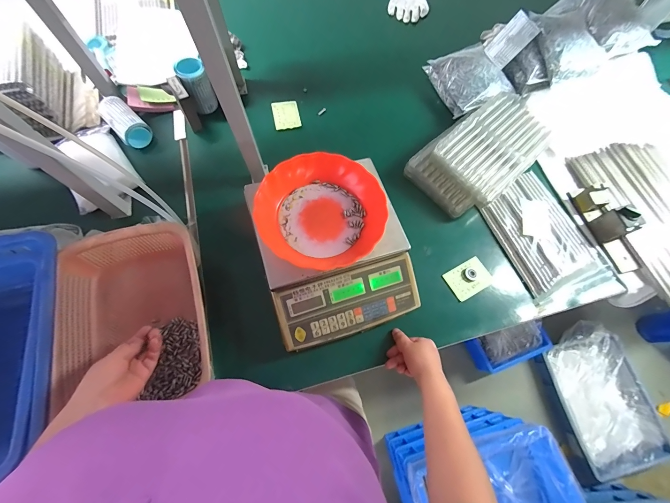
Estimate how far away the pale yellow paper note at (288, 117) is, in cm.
74.1
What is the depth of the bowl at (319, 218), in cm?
48.6
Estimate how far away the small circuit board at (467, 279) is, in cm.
61.0
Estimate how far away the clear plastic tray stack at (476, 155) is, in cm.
67.4
